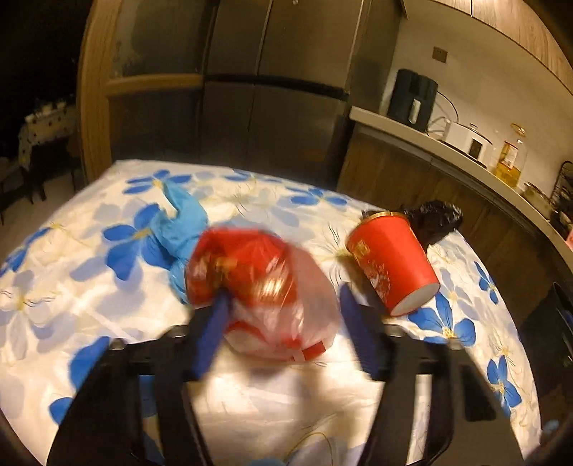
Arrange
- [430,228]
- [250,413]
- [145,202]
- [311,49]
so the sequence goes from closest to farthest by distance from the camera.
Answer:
[250,413]
[430,228]
[145,202]
[311,49]

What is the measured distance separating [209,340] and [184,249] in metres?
0.10

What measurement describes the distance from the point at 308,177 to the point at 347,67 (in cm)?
42.9

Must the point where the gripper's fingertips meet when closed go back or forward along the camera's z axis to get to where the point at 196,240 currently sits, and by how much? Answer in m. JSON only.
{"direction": "forward", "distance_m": 0.037}

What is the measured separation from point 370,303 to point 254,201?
189mm

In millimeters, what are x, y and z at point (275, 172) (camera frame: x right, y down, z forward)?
(-37, -247, 866)

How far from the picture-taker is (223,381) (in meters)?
0.11

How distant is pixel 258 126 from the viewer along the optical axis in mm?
808

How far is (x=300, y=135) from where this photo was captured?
0.74 meters

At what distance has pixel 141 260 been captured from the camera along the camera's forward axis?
166mm

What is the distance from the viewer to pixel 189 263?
0.401ft

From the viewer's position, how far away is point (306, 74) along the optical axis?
2.001 feet

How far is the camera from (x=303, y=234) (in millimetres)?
248

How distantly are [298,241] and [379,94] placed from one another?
1133 mm

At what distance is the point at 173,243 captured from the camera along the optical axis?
0.16 meters

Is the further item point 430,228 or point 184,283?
point 430,228

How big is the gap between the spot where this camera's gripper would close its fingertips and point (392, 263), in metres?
0.10

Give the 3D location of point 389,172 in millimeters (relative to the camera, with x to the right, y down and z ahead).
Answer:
(392, -233, 745)

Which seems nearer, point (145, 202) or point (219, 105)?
point (145, 202)

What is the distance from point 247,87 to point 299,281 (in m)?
0.91

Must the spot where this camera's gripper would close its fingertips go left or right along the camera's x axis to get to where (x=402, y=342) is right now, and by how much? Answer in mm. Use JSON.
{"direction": "right", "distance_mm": 43}

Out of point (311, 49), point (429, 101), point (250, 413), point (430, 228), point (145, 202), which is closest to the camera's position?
point (250, 413)

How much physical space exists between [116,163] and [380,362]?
517 mm

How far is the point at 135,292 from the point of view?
14.0 cm

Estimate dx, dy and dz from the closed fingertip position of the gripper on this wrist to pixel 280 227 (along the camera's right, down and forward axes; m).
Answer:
(-0.004, -0.043, 0.120)

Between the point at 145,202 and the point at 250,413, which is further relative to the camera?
the point at 145,202

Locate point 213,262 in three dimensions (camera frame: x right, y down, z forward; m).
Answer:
(-0.038, 0.015, 0.113)
